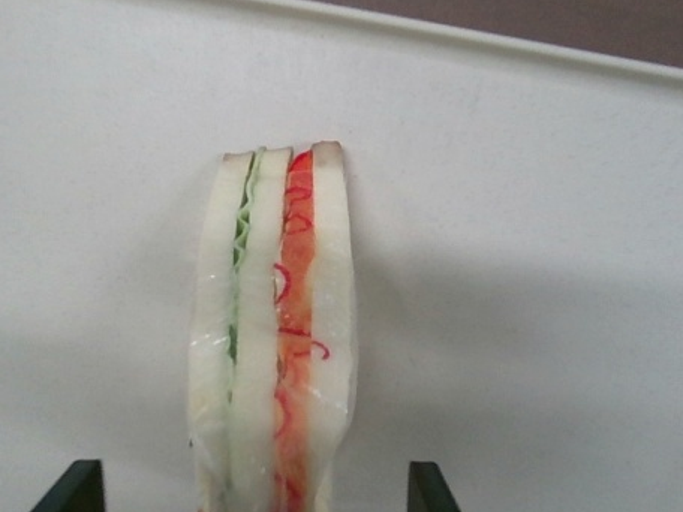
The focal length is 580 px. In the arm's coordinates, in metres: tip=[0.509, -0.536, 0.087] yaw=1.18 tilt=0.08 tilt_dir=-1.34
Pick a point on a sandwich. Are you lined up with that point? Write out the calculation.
Sandwich: at (271, 373)
Spot straight below the gripper: (260, 475)
Error right in the image ≈ 0.002 m
Error up in the image ≈ 0.028 m
Image right, in the arm's axes = (cos(yaw), sin(yaw)) = (cos(1.18), sin(1.18)) = (0.381, 0.925)
Image up, in the arm's axes = (-sin(yaw), cos(yaw)) = (-0.925, 0.381)
Move = error right × image right + error up × image up = 0.002 × (0.381, 0.925) + 0.028 × (-0.925, 0.381) = (-0.025, 0.013) m
Target = tip + move = (0.509, -0.536) + (-0.025, 0.013) = (0.484, -0.523) m
Distance to move = √((-0.025)² + 0.013²) = 0.028 m
Lined up (within 0.02 m)? 0.028 ≥ 0.02, so no
